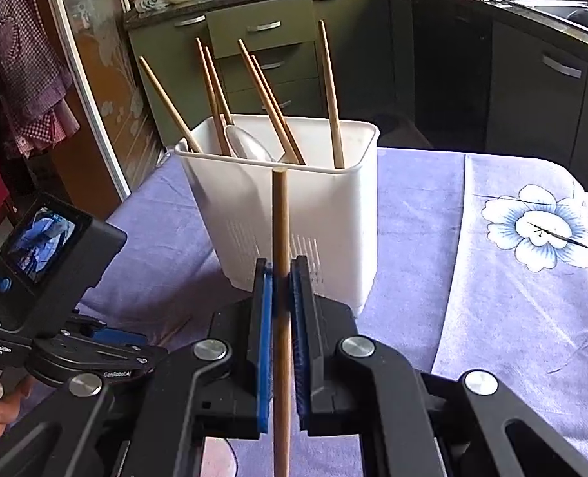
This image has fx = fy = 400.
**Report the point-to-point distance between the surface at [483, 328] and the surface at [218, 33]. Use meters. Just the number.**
1.64

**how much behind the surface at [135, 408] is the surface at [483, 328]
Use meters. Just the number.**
0.23

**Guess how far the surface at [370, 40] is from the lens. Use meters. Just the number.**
1.73

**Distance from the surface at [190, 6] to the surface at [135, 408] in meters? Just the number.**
1.84

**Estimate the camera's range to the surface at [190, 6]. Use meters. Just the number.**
1.51

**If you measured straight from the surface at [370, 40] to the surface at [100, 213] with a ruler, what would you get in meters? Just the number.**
1.50

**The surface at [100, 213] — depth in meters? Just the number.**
1.58

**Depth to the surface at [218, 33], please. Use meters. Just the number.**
1.54

